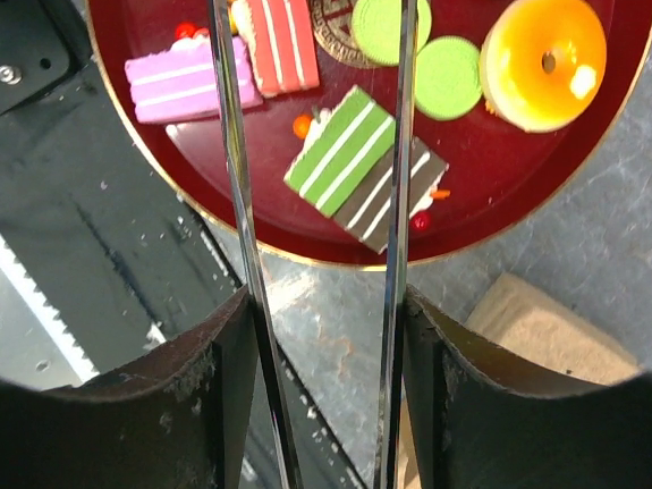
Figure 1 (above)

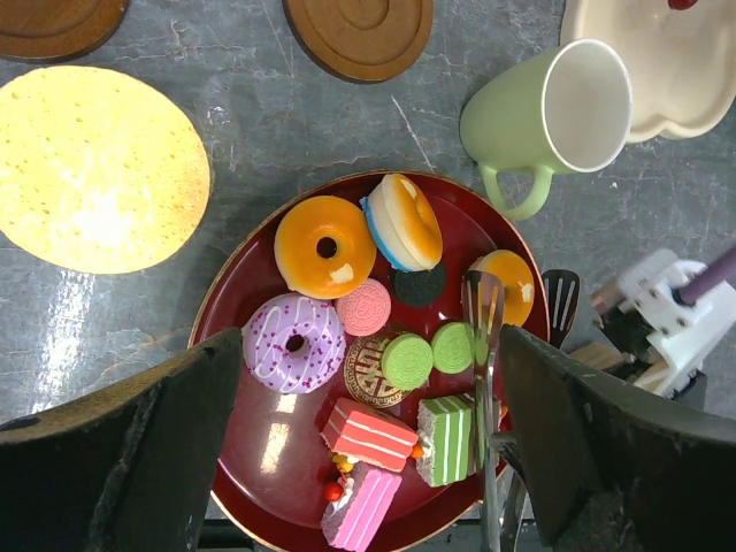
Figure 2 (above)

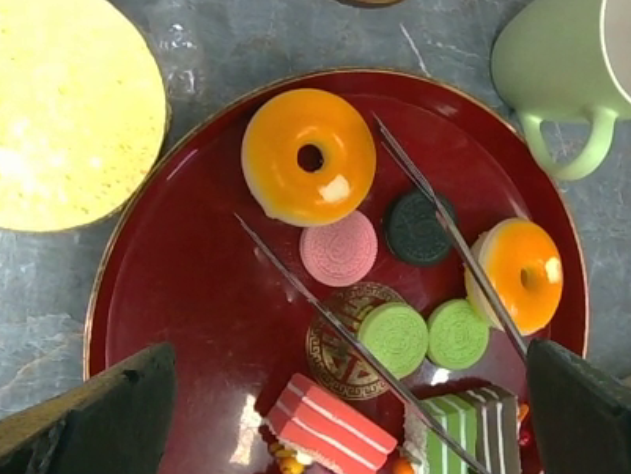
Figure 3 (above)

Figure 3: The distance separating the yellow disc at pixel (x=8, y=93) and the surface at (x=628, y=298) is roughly 41 centimetres.
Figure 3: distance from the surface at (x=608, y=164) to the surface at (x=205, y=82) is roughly 28 centimetres
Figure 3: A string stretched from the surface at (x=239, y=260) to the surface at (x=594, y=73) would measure 20 centimetres.
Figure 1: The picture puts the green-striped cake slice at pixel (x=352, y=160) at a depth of 24 centimetres.
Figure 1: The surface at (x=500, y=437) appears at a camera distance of 6 centimetres.
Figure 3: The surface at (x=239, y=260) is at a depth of 33 centimetres.
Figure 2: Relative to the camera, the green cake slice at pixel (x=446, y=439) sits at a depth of 36 centimetres.
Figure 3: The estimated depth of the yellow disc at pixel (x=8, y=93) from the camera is 26 centimetres.
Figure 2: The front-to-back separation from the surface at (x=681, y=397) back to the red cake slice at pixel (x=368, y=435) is 11 centimetres.
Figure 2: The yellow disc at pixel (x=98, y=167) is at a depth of 23 centimetres.
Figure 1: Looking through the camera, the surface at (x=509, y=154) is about 27 centimetres away.
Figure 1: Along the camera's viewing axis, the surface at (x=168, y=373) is 8 centimetres out.
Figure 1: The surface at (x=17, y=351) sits 30 centimetres from the camera.
